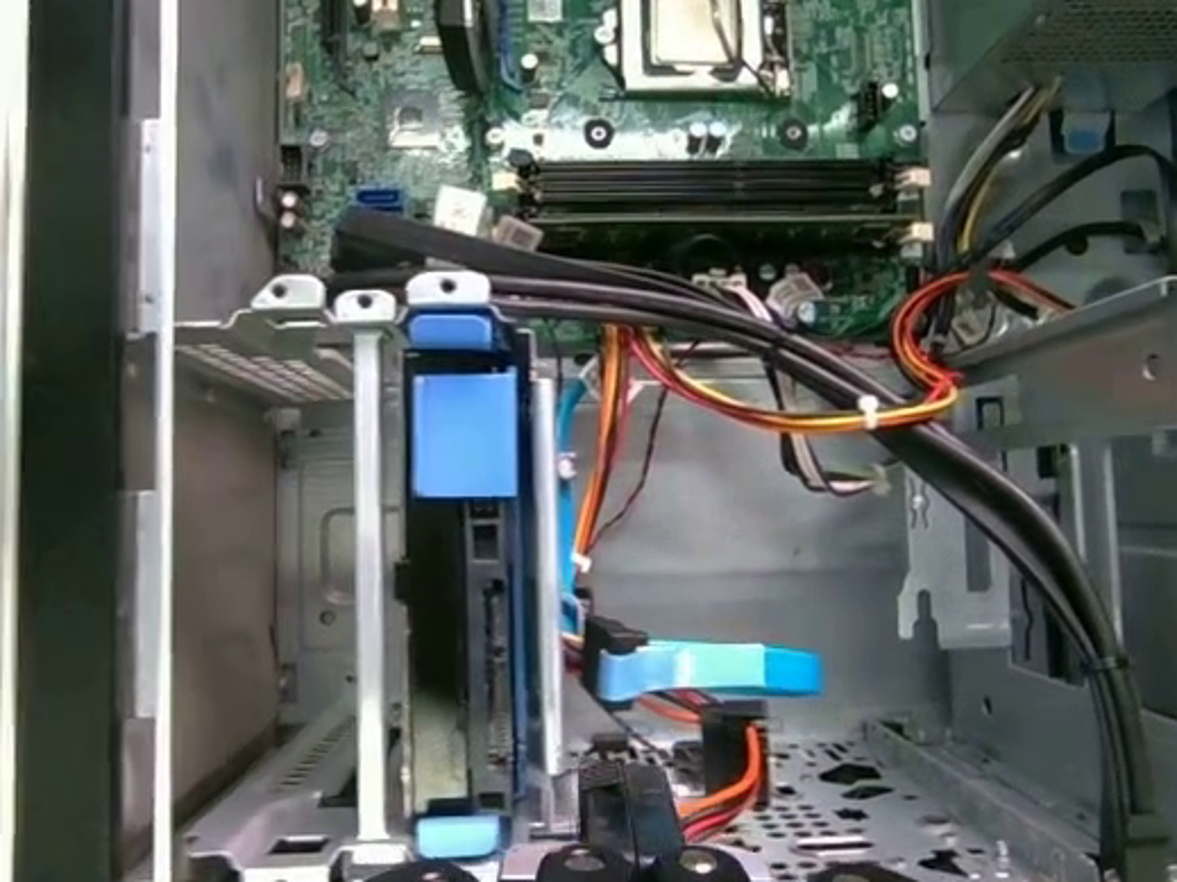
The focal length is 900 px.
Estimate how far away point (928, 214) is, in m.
0.349
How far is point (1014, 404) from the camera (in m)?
0.283
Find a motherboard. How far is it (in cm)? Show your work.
Pixel: (649, 78)
Edge pixels: (282, 113), (919, 113)
Apparent size = 919 - 282 = 637 px
Physical size ≈ 24.3 cm
Distance = focal length × physical size / apparent size = 900 × 24.3 / 637 = 34.3 cm
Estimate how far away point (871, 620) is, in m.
0.346
